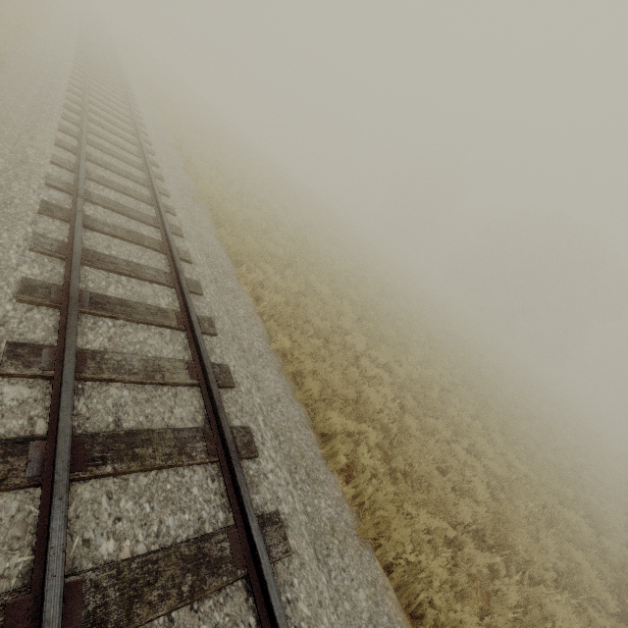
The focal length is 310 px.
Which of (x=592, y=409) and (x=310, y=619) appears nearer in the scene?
(x=310, y=619)

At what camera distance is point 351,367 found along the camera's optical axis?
824cm

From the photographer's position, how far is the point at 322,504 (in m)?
4.19

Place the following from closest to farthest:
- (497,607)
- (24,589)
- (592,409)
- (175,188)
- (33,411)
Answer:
1. (24,589)
2. (33,411)
3. (497,607)
4. (175,188)
5. (592,409)

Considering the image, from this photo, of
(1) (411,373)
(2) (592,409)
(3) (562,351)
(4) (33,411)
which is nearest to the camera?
(4) (33,411)

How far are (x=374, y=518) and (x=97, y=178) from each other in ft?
27.5

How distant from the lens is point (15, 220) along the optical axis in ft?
14.7

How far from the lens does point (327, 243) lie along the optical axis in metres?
19.8

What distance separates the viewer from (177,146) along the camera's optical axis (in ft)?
46.4

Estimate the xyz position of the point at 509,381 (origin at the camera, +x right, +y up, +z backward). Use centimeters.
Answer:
(1419, -487, -2277)

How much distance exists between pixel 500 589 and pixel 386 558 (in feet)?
9.87

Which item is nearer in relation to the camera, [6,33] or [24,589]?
[24,589]

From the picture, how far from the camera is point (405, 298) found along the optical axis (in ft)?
76.2

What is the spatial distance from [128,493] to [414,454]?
18.5 feet

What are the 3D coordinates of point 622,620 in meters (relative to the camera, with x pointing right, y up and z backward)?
(7.22, -7.18, -7.35)

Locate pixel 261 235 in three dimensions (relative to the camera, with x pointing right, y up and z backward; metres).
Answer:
(-2.15, 3.19, -12.86)

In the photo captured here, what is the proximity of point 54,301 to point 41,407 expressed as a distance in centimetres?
147

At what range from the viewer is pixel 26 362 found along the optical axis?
120 inches

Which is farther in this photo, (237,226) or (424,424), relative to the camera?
(237,226)

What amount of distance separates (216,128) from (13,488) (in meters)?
32.3
